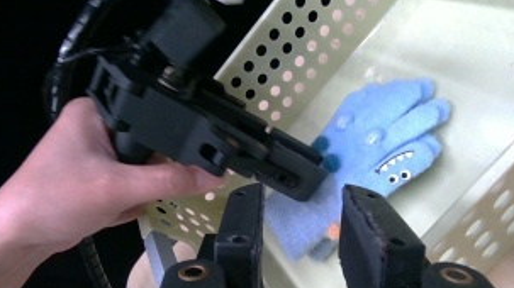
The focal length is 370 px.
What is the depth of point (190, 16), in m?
0.174
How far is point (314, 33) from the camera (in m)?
0.285
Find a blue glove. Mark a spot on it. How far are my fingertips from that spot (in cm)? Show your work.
Where the fingertips would meet: at (295, 207), depth ≈ 11.2 cm
Blue glove: at (377, 144), depth ≈ 22.9 cm
Forward = object depth − fingertip depth = 22.9 − 11.2 = 11.7 cm
Right of the fingertips ≈ 6.0 cm
Down from the fingertips ≈ -3.2 cm
Total distance = √(forward² + right² + down²) = √(11.7² + 6.0² + (-3.2)²) = 13.5 cm
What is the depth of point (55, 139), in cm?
20.8
